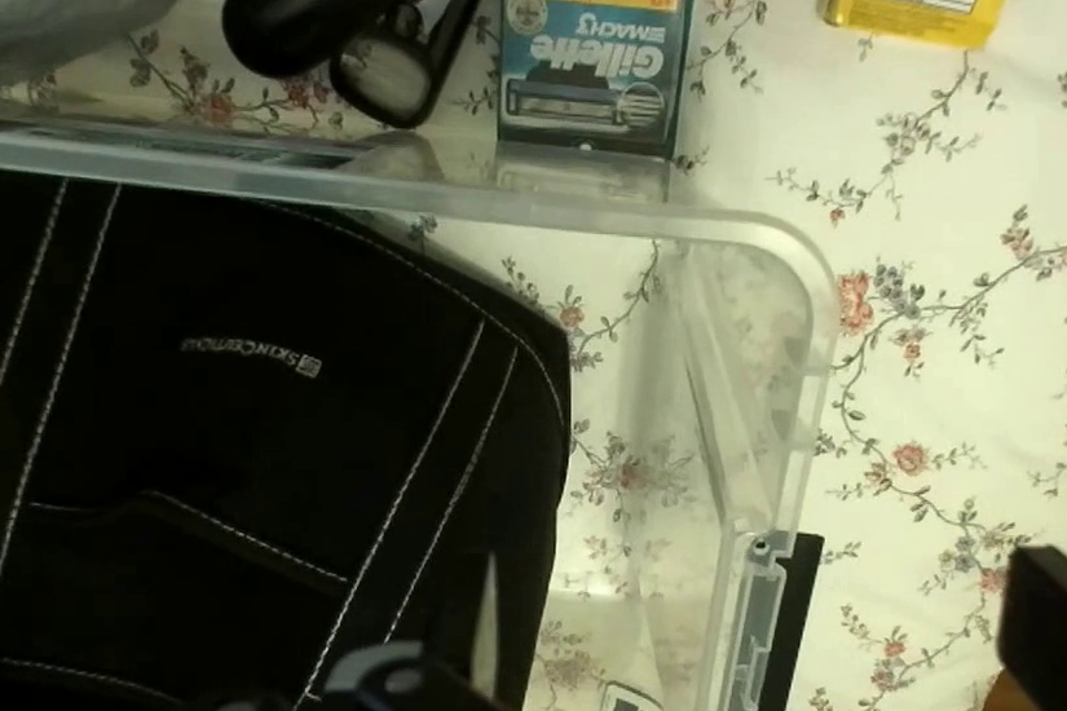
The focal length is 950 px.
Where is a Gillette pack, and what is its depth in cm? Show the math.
Location: (589, 70)
Edges: (499, 56), (677, 77)
Size in the image = √((677 − 499)² + (77 − 56)²) = 179 px
Real size ≈ 9.2 cm
Depth = focal length × real size / size in the image = 950 × 9.2 / 179 = 48.8 cm
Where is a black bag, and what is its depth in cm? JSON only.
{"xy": [197, 420], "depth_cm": 45.7}
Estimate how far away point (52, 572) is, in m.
0.460
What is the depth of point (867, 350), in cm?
57.8
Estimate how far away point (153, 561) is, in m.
0.443
